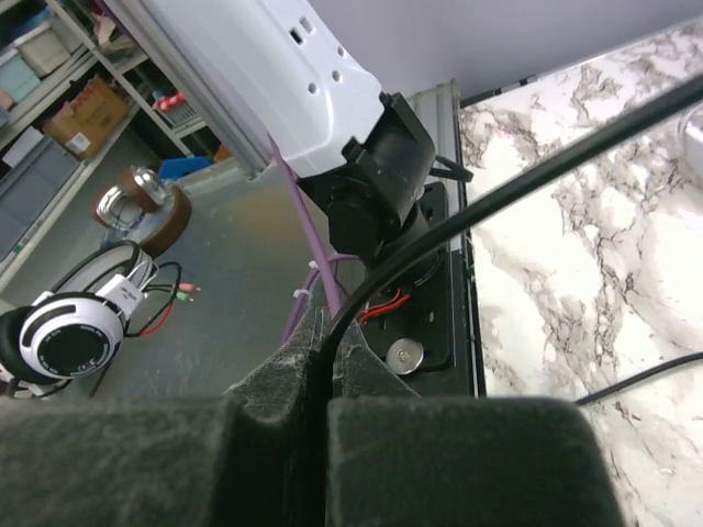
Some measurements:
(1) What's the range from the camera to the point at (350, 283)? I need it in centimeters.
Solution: 40.7 centimeters from the camera.
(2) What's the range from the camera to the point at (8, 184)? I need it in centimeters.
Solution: 166.7 centimeters from the camera.
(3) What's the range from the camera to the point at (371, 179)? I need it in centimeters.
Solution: 25.9 centimeters from the camera.
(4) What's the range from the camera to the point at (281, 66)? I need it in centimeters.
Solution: 22.6 centimeters from the camera.
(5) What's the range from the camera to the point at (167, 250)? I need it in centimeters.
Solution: 62.6 centimeters from the camera.
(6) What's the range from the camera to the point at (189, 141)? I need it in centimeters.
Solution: 238.4 centimeters from the camera.
